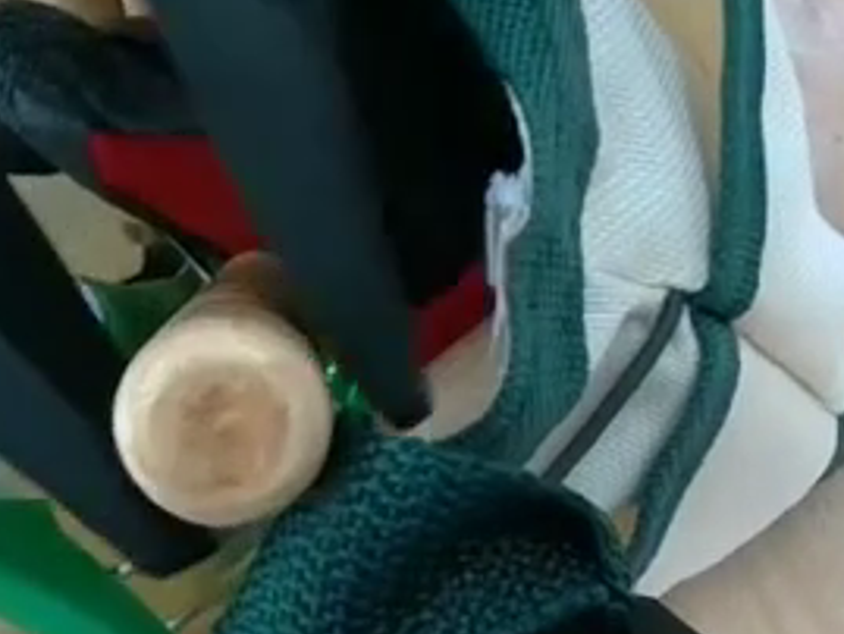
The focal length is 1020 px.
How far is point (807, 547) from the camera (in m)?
0.221
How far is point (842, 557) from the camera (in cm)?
21.8
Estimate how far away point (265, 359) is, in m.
0.085
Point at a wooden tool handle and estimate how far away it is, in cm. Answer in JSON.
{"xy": [224, 428], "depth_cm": 8.6}
